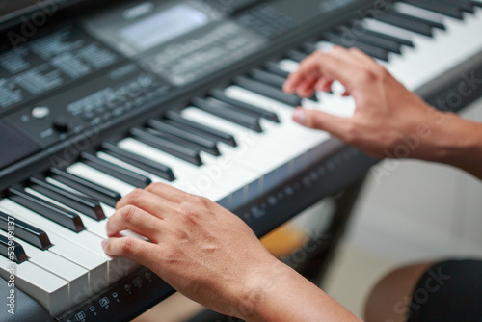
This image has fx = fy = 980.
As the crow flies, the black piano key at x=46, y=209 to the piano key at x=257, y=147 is 0.233 m.
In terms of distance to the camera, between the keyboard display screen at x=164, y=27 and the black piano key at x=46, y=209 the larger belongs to the keyboard display screen.
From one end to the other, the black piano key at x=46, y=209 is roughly 0.077 m.
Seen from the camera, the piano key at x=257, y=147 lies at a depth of 1.009 m.
